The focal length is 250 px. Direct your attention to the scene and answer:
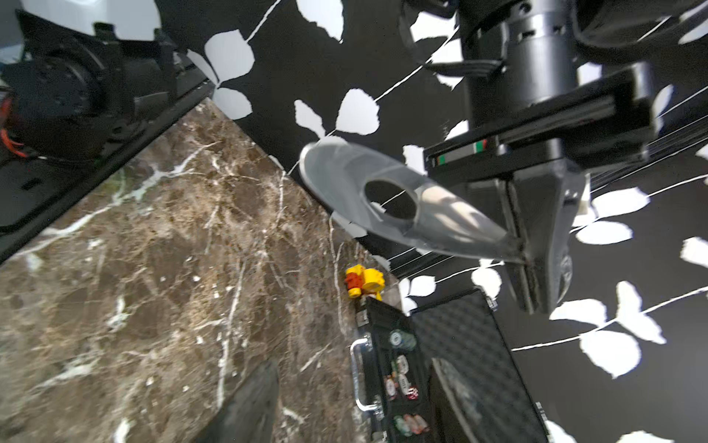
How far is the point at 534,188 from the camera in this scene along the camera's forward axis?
0.118 m

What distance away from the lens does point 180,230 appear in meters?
0.321

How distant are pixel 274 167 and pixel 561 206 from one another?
525 mm

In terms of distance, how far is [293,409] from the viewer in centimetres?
33.9

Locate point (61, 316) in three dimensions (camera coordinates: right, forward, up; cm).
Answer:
(-24.4, 20.8, -6.9)

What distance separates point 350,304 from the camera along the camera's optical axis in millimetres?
553

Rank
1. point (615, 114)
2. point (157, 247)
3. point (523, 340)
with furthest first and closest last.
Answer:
1. point (523, 340)
2. point (157, 247)
3. point (615, 114)

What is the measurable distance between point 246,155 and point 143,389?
14.86 inches

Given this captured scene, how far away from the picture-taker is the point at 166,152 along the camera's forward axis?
0.354m

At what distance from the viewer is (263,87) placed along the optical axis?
1.678ft

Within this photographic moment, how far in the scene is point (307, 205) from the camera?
59.1 cm

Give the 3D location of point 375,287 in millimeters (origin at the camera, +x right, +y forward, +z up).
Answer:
(58, 576, -129)

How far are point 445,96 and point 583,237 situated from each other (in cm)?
46.1

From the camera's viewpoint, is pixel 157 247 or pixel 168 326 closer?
pixel 168 326

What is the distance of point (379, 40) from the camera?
0.463 m

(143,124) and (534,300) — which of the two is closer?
(534,300)

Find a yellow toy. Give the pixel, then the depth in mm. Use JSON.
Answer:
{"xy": [363, 284], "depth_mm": 557}

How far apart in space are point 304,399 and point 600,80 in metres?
0.421
